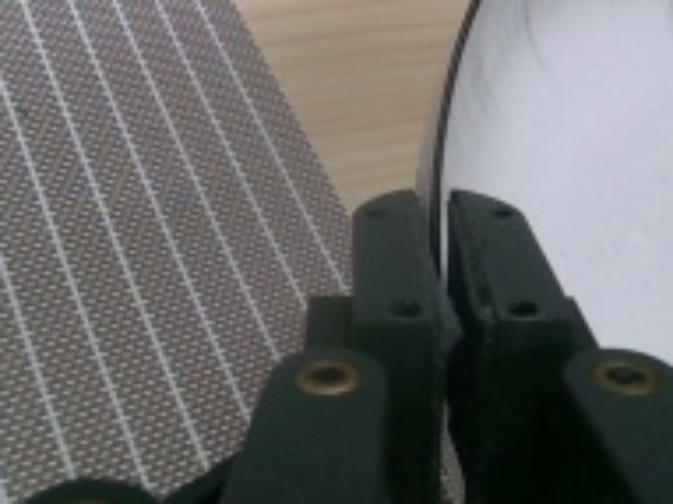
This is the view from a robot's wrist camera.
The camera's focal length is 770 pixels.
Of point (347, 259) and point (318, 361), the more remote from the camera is point (347, 259).
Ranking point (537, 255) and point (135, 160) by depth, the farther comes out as point (135, 160).
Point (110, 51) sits 0.22 m from the camera.
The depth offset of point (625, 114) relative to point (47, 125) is -0.03 m.
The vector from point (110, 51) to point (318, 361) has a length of 0.17 m.
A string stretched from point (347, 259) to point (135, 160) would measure 0.06 m.
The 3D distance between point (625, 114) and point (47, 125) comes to 0.14 m.
